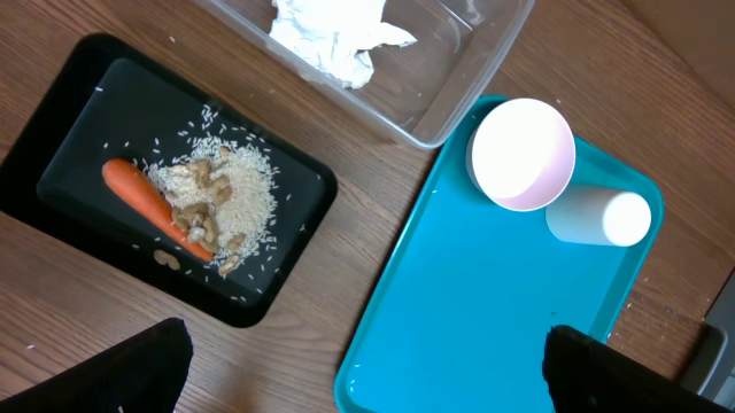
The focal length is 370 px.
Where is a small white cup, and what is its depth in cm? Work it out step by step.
Pixel: (598, 216)
Opposite edges: (595, 243), (601, 187)
Apparent size = √((601 - 595)² + (243 - 187)²) = 56 px
Real size ≈ 6.1 cm
Depth = focal length · real size / apparent size = 370 · 6.1 / 56 = 40.3 cm
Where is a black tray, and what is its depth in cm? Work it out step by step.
Pixel: (116, 102)
Opposite edges: (116, 266), (217, 99)
Apparent size = √((217 - 116)² + (266 - 99)²) = 195 px
Real size ≈ 20.0 cm
Depth = focal length · real size / apparent size = 370 · 20.0 / 195 = 37.9 cm
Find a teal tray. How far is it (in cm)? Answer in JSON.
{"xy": [486, 281], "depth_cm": 45.4}
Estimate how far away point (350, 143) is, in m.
0.415
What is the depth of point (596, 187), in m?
0.415
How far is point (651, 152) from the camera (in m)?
0.480
